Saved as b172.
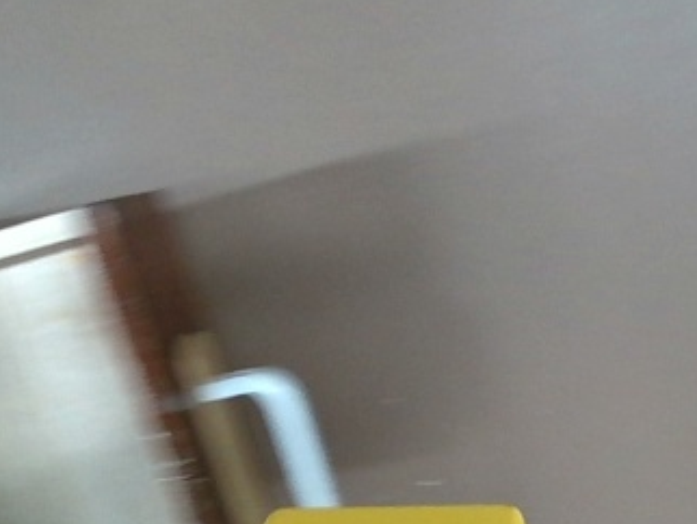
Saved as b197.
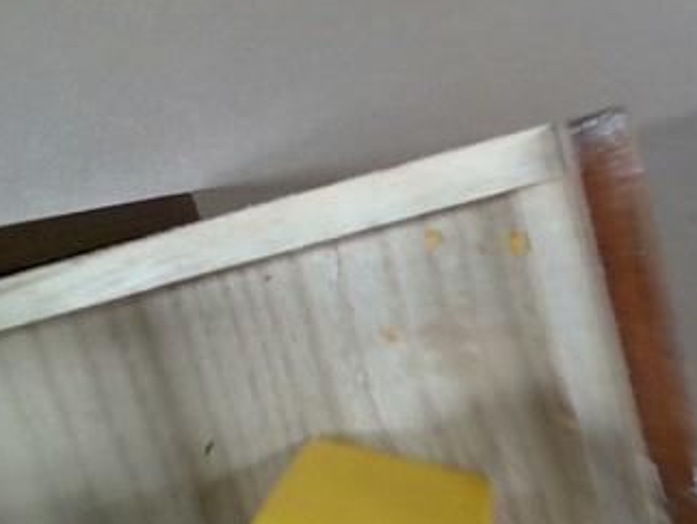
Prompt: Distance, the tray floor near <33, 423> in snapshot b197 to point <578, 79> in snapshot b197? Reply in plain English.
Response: The distance separating the tray floor near <33, 423> in snapshot b197 and point <578, 79> in snapshot b197 is roughly 21.8 centimetres.

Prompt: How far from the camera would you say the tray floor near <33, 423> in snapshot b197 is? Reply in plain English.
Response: The depth at the tray floor near <33, 423> in snapshot b197 is 17.7 centimetres.

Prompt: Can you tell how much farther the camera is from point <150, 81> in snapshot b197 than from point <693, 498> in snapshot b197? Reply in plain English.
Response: Point <150, 81> in snapshot b197 is more remote from the camera than point <693, 498> in snapshot b197 by 21.1 centimetres.

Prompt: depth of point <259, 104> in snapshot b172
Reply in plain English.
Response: The range from the camera to point <259, 104> in snapshot b172 is 47.3 centimetres.

